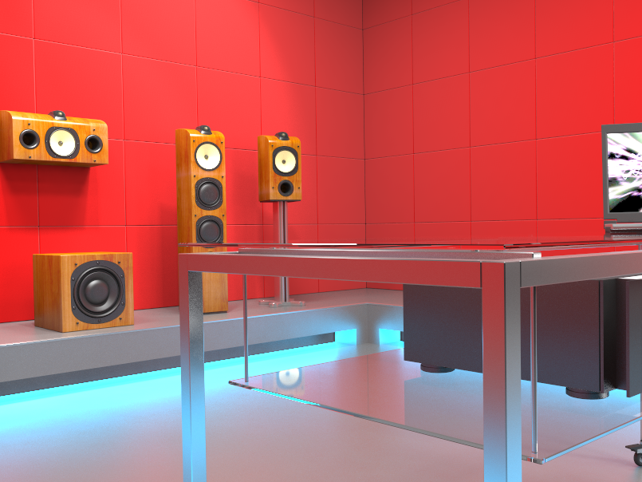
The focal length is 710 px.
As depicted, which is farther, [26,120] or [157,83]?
[157,83]

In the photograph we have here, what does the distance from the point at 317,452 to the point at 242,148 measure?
284 centimetres

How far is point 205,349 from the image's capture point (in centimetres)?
360

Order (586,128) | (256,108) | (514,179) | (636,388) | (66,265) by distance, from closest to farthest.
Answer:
(636,388)
(66,265)
(586,128)
(514,179)
(256,108)

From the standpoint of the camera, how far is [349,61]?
539cm

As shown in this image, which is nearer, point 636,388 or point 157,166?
point 636,388

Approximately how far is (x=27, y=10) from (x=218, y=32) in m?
1.21

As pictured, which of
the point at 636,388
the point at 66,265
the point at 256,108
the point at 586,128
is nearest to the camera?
the point at 636,388

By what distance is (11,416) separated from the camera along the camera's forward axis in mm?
2782

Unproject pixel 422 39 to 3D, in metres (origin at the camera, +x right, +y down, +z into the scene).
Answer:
(0.72, -1.43, 5.04)

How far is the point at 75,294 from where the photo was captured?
3328 millimetres

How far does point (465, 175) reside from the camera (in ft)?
15.7

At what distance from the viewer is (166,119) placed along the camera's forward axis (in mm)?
4346

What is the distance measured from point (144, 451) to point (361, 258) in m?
1.79

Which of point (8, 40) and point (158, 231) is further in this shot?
point (158, 231)

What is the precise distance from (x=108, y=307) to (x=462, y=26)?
9.77 feet

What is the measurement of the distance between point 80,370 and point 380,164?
9.24 ft

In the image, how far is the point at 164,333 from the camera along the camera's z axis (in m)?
3.45

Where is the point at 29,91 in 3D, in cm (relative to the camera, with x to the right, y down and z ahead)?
(-155, -79, 381)

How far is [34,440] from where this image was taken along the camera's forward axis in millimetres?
2451

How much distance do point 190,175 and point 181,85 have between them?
815 mm

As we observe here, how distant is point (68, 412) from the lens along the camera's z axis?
9.23 ft

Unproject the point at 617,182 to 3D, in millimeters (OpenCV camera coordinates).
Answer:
(773, -153, 1827)
